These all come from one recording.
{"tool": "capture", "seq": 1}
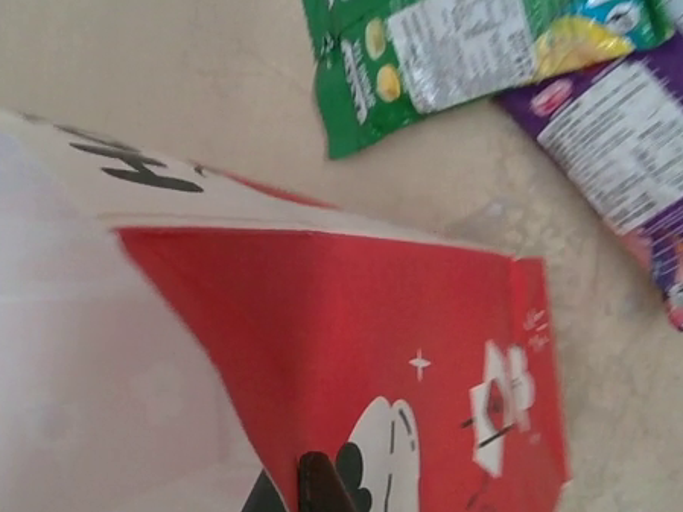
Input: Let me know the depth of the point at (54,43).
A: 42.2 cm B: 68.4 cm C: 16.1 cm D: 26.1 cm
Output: A: 42.2 cm
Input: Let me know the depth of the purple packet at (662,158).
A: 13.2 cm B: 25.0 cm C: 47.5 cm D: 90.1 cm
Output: B: 25.0 cm
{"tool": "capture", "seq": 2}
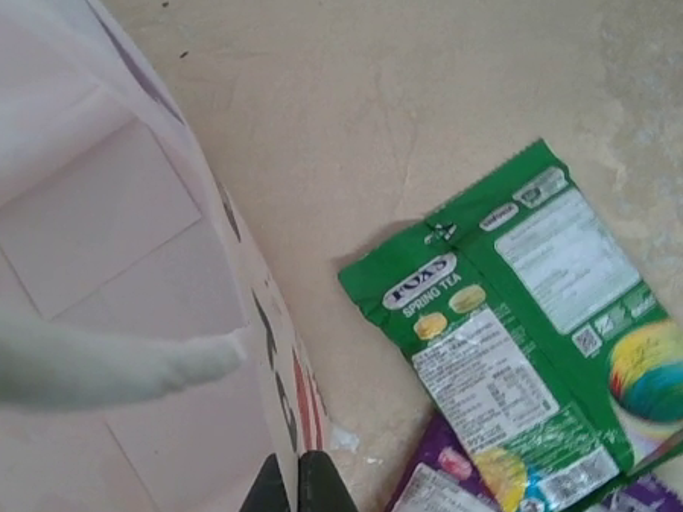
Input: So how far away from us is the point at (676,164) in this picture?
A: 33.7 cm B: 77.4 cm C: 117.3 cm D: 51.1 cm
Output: A: 33.7 cm
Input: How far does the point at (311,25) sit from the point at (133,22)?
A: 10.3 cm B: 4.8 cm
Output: A: 10.3 cm
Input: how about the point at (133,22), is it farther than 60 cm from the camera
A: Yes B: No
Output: B: No
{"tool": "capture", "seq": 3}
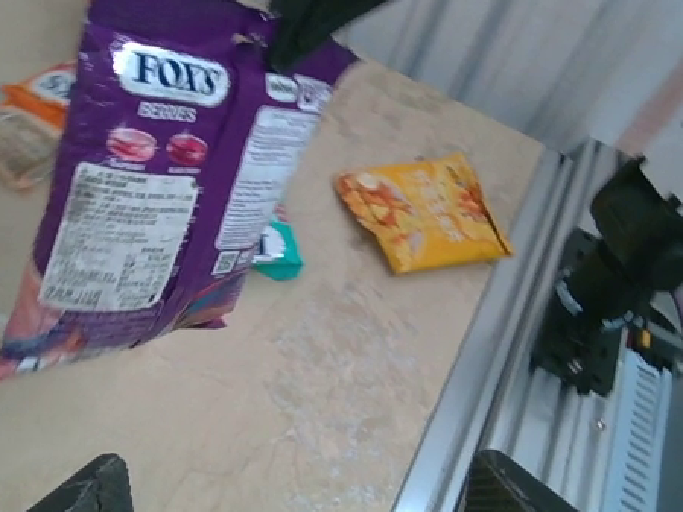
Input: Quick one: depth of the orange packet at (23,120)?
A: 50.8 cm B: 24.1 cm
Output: A: 50.8 cm
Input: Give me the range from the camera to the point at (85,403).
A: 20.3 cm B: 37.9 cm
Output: B: 37.9 cm
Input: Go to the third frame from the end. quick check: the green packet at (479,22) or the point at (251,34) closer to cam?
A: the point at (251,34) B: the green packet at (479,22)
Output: B: the green packet at (479,22)
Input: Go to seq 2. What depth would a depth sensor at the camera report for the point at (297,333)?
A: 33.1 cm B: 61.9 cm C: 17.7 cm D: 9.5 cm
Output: A: 33.1 cm
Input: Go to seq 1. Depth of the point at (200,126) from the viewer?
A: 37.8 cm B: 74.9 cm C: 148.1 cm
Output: A: 37.8 cm
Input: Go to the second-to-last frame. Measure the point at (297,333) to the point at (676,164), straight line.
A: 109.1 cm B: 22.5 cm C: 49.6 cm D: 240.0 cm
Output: B: 22.5 cm
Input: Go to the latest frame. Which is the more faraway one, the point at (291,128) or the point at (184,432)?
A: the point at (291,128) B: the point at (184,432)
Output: B: the point at (184,432)
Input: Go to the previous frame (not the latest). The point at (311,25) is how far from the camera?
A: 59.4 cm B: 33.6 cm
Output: B: 33.6 cm
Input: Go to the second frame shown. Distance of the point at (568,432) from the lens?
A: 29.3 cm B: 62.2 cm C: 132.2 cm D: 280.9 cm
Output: A: 29.3 cm
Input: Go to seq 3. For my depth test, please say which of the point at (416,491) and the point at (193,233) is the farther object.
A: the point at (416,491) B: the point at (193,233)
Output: A: the point at (416,491)
